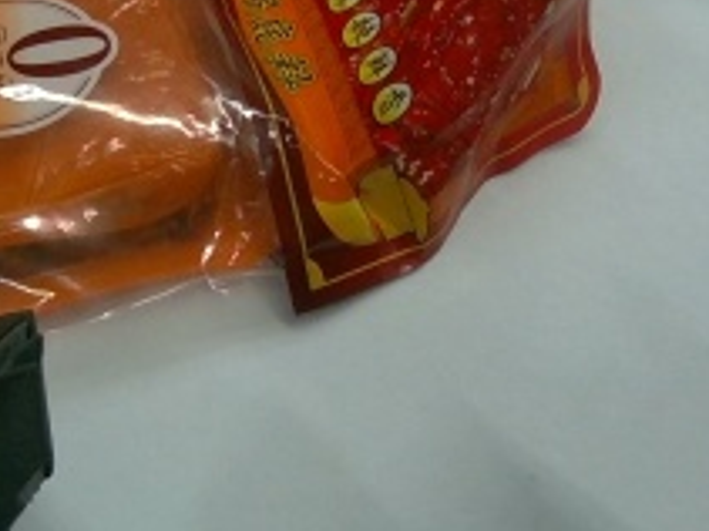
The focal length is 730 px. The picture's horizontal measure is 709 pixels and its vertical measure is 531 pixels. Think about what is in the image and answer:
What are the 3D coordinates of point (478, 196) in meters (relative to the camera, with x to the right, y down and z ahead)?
(0.027, -0.015, 0.162)

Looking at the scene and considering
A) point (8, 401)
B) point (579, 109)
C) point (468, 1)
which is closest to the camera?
point (8, 401)

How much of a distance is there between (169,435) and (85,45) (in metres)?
0.08

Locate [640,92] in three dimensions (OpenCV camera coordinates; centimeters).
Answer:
(7.0, -4.2, 18.3)

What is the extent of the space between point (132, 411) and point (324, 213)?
0.05 m

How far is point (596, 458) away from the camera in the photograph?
0.442ft

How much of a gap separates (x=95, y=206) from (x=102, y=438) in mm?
42

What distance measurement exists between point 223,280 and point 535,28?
7.8 cm

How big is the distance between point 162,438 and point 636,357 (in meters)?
0.09

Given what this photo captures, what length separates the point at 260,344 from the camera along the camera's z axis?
0.14 metres

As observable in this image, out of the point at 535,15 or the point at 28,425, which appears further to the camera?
the point at 535,15

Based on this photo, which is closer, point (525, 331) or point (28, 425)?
point (28, 425)

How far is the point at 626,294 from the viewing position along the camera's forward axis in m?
0.15

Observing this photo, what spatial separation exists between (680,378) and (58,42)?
13.8cm

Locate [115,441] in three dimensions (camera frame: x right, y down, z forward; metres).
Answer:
(-0.042, 0.031, 0.127)

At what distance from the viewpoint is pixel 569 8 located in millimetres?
154

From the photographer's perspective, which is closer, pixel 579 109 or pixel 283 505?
pixel 283 505

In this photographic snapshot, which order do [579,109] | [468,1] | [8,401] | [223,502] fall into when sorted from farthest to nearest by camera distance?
1. [579,109]
2. [468,1]
3. [223,502]
4. [8,401]

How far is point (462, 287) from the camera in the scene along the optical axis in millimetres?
150

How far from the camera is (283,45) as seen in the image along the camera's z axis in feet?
0.51

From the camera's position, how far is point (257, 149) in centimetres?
14.0

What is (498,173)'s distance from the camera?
0.17 meters

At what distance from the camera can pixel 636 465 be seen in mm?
135
